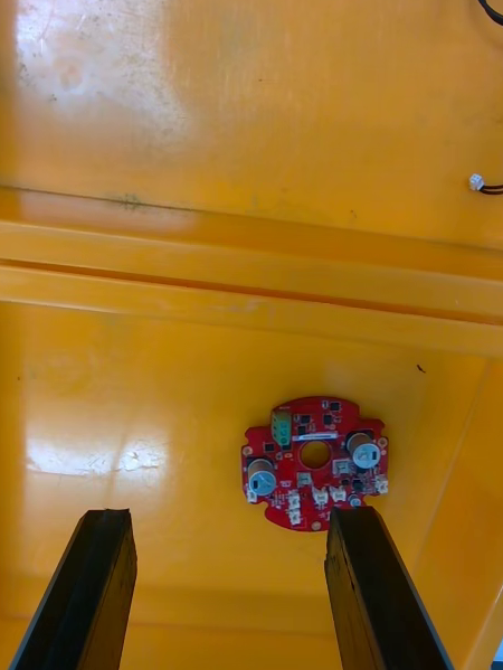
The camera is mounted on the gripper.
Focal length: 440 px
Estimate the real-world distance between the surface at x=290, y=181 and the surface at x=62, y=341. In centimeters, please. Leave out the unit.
15.4
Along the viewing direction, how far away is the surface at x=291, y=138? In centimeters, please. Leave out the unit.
21.3
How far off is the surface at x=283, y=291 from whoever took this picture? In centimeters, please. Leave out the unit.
17.9
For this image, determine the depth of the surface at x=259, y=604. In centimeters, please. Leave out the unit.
33.7
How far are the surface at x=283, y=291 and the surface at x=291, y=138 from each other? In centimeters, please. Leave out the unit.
8.6
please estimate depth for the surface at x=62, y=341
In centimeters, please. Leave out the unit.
24.7
